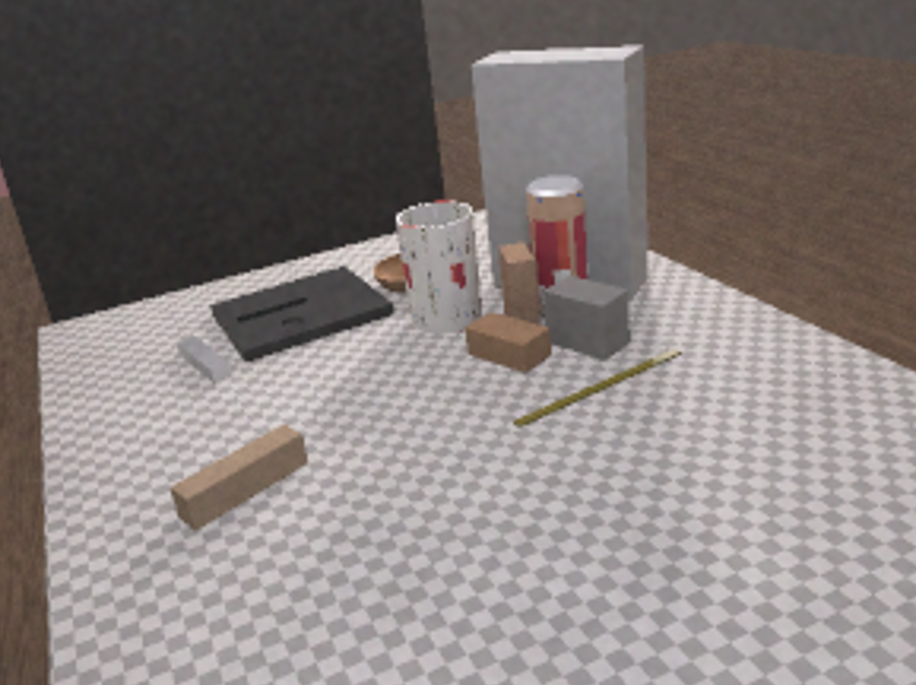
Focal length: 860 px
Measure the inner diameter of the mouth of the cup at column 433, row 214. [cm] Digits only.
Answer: 7.0
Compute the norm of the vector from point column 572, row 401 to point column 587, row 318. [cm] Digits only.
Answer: 8.8
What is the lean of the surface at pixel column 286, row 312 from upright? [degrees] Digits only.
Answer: 90
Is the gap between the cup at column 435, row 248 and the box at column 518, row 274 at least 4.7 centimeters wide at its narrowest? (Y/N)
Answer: N
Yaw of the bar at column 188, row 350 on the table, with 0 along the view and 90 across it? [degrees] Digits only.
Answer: 36
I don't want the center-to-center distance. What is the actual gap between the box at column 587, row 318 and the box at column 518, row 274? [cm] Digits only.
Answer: 1.9
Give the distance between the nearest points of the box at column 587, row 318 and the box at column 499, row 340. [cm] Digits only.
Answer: 1.7
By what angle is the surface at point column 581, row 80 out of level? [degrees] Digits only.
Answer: 90
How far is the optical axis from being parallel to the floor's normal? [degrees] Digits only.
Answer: 63
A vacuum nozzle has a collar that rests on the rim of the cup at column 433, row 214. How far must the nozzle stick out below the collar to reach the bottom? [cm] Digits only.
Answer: 10.7
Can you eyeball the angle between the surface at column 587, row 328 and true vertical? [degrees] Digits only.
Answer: 0
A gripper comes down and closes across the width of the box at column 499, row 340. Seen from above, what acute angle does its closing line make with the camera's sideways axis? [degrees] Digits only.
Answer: 45
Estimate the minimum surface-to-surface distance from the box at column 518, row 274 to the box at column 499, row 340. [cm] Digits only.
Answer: 1.3
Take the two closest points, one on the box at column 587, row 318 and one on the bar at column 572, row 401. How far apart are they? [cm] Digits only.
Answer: 2.7
